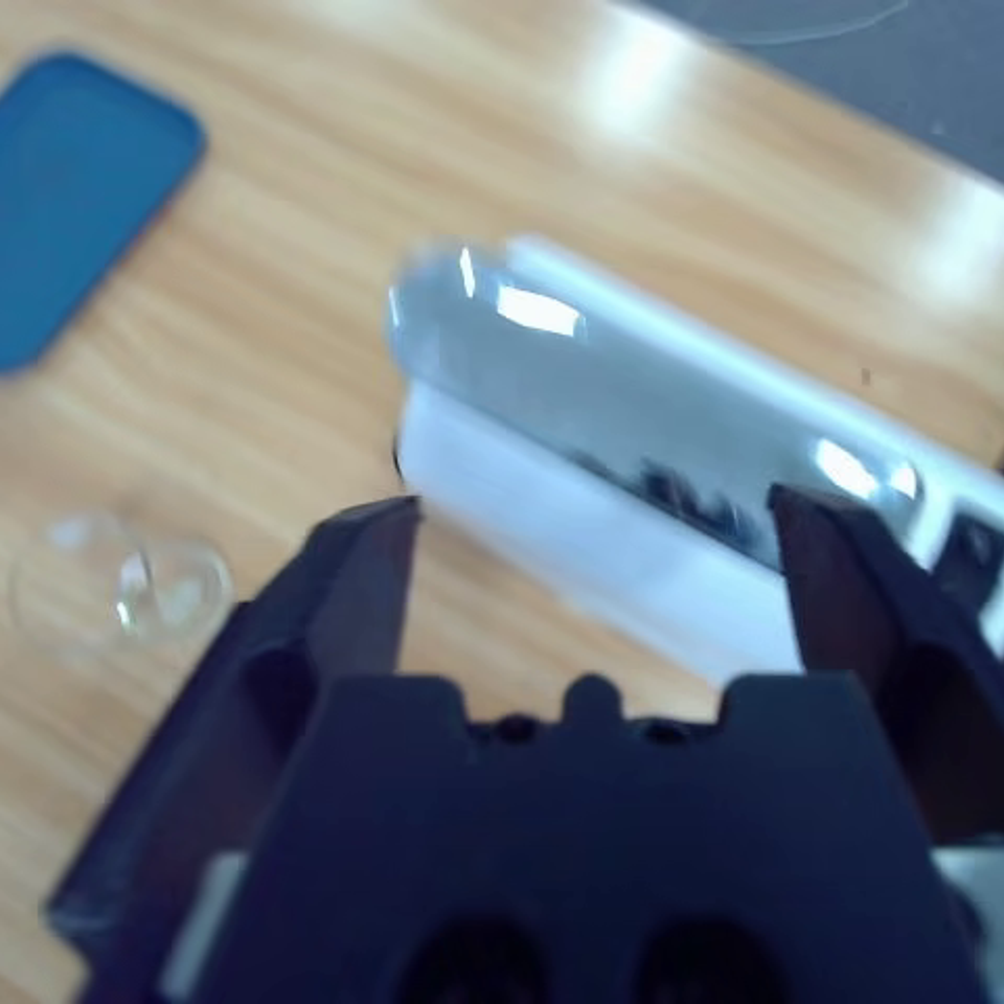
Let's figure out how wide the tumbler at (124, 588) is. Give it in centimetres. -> 8.3 cm
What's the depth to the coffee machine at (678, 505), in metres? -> 0.182 m
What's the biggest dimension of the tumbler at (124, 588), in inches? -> 5.5 in
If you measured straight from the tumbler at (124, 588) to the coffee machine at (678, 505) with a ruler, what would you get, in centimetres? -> 37.9 cm
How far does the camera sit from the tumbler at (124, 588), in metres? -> 0.386 m
